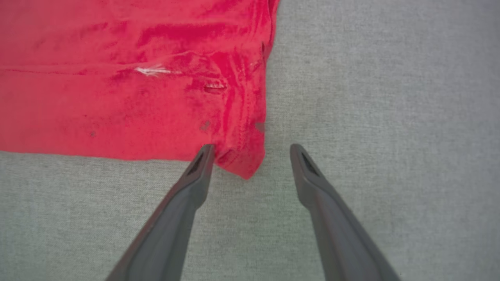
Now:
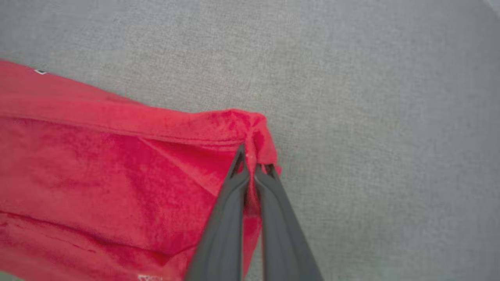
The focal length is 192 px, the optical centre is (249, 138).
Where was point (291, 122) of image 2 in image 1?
[307, 62]
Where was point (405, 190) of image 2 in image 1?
[443, 115]
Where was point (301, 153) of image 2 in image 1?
[326, 95]
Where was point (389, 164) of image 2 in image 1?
[423, 89]
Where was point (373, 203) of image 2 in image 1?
[414, 135]
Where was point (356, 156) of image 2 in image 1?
[386, 87]
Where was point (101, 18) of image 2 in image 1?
out of view
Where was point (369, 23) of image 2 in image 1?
out of view
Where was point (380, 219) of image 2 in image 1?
[424, 151]
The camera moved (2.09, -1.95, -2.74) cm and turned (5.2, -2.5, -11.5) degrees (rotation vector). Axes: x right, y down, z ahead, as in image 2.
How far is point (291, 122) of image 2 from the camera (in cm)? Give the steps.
In image 1: (307, 62)
Lens distortion: small
Without the rotation = (307, 62) rotated by (-5.2, 2.5, 11.5) degrees = (327, 94)
Parallax in x = 327 − 291 = 36 px
Pixels from centre = 327 − 249 = 78 px
Depth = (focal length × move right − pixels from centre × move ahead) ÷ parallax = (192 × 2.09 − 78 × (-2.74)) ÷ 36 = (401.28 − (-213.72)) ÷ 36 = 615 ÷ 36 = 17.1 cm
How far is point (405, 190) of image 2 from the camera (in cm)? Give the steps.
In image 1: (443, 115)
Lens distortion: too large to triangulate
Depth ≈ 16.3 cm
